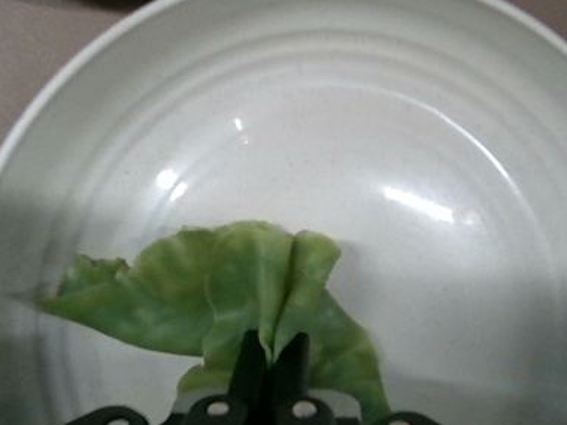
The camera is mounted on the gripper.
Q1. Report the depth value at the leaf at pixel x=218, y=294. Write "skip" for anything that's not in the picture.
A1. 6.1 inches

